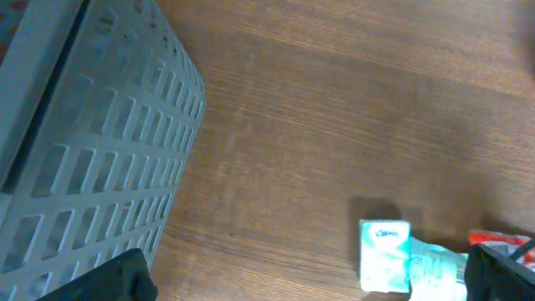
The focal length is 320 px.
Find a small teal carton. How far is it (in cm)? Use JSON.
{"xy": [386, 257], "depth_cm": 34.2}
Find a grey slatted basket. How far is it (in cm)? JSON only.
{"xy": [80, 150], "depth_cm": 18.1}
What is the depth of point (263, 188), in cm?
38.8
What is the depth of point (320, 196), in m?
0.386
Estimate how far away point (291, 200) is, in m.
0.386
